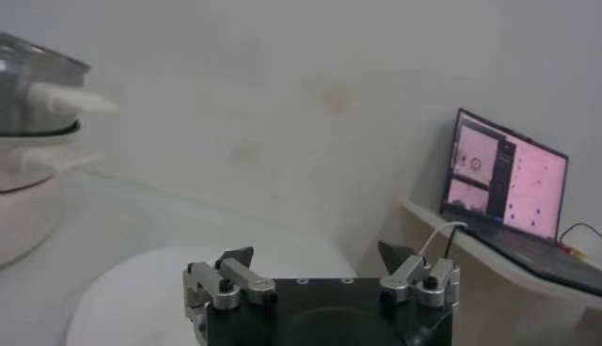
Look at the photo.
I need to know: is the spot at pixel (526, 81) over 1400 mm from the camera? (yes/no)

no

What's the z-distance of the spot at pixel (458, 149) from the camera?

71.5 cm

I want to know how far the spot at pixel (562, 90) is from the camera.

80.3 cm

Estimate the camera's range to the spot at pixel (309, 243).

69.9 cm

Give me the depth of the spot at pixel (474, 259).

51.2 cm

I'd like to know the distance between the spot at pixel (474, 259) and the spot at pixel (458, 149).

29.6 cm

